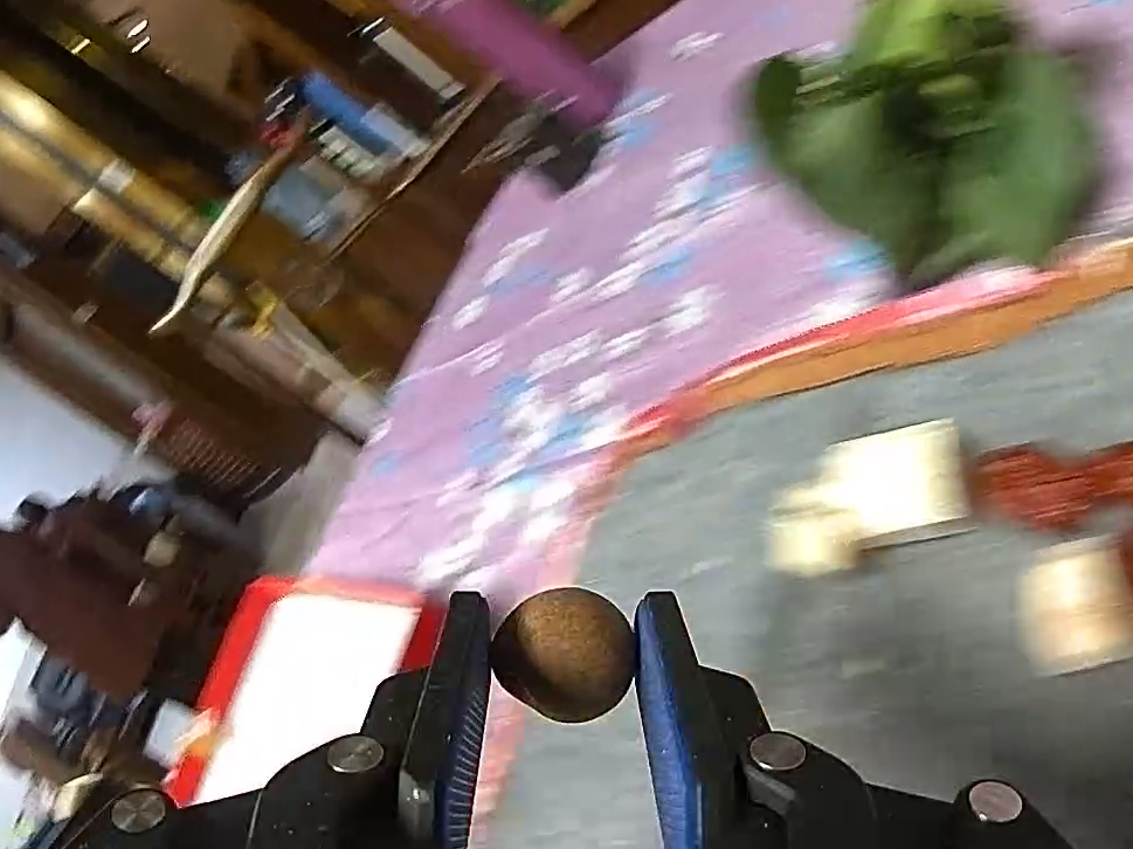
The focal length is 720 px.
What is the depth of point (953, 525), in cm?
16.3
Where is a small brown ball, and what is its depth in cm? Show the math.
Location: (564, 651)
Edge pixels: (530, 707), (604, 596)
Apparent size = √((604 - 530)² + (707 - 596)²) = 133 px
Real size ≈ 2.2 cm
Distance from the camera = focal length · real size / apparent size = 720 · 2.2 / 133 = 11.9 cm
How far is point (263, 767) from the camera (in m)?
0.380
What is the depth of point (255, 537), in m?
3.919
